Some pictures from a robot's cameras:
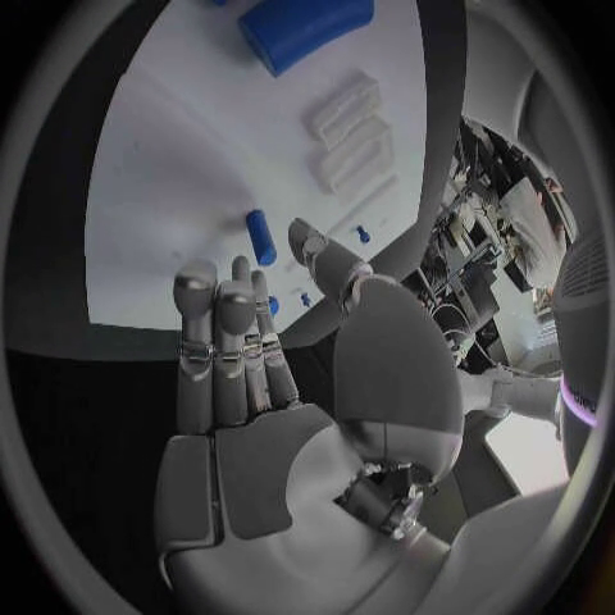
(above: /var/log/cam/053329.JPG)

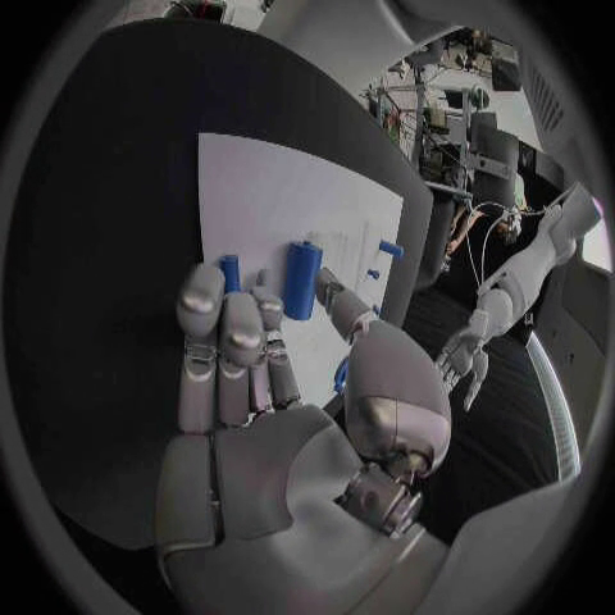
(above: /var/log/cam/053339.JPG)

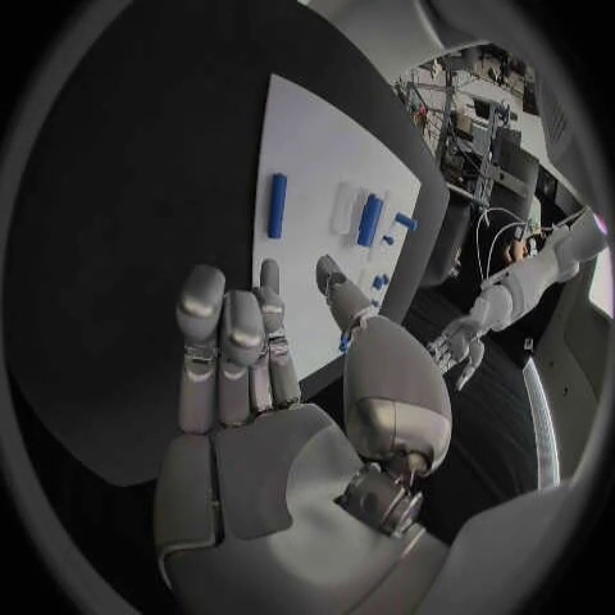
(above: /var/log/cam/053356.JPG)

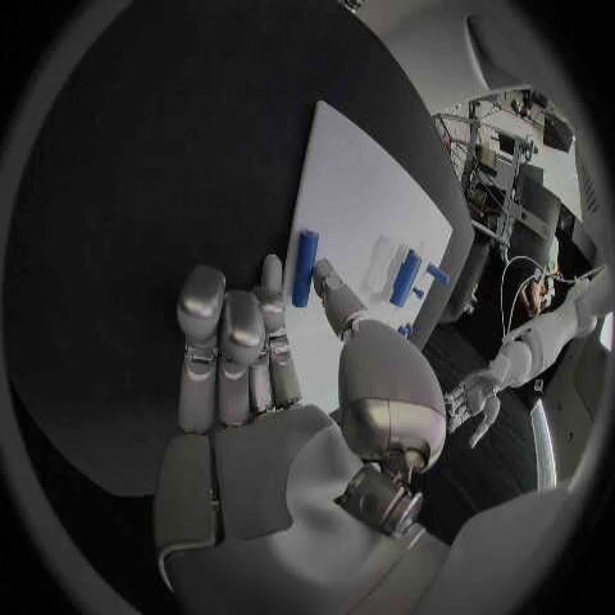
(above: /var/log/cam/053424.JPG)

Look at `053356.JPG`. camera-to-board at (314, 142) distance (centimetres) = 14.7
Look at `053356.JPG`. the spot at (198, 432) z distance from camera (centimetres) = 6.8
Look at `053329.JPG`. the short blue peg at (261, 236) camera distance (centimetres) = 12.2
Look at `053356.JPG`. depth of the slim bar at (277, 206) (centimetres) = 14.3
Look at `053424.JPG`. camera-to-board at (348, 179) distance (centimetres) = 12.3
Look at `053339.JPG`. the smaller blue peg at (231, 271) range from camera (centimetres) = 11.6
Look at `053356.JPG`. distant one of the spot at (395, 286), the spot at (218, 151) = spot at (395, 286)
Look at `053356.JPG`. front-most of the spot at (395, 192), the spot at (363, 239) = spot at (363, 239)
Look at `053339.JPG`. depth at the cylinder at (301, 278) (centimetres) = 16.5
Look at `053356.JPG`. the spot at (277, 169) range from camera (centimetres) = 14.2
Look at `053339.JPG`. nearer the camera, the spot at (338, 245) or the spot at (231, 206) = spot at (231, 206)
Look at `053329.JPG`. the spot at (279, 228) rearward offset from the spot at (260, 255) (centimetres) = 5.1
